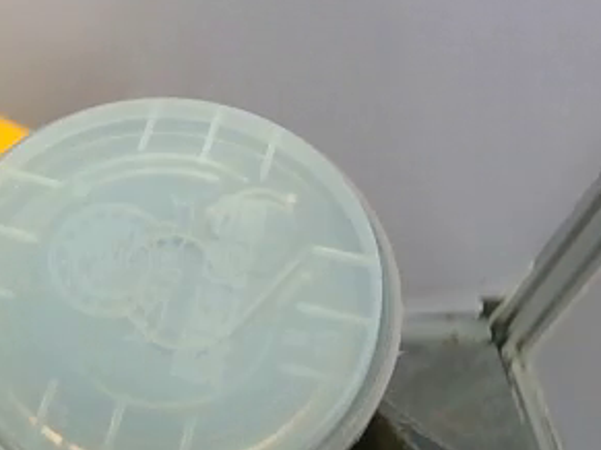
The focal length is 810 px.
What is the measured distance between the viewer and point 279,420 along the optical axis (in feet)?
0.341

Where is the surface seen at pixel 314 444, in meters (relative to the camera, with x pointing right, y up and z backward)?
(0.002, -0.029, -0.104)

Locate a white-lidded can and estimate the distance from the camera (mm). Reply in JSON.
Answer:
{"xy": [160, 318], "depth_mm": 108}

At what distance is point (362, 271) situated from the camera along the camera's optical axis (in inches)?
4.64

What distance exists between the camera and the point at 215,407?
0.337 feet

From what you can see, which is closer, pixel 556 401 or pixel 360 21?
pixel 360 21

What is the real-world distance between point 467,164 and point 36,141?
50.2 centimetres

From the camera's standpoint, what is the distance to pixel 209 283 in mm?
112

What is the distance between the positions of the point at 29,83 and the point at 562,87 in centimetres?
33.5

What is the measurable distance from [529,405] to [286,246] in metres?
0.621

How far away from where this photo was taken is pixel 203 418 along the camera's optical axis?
0.102 meters

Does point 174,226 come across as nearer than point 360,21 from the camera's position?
Yes

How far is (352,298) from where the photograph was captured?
115mm

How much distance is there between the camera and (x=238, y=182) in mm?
123

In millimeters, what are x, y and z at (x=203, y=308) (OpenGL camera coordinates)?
(-13, -11, -110)

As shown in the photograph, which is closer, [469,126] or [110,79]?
[110,79]

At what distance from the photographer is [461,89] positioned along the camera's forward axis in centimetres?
54.1

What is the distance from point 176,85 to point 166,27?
4.1 cm
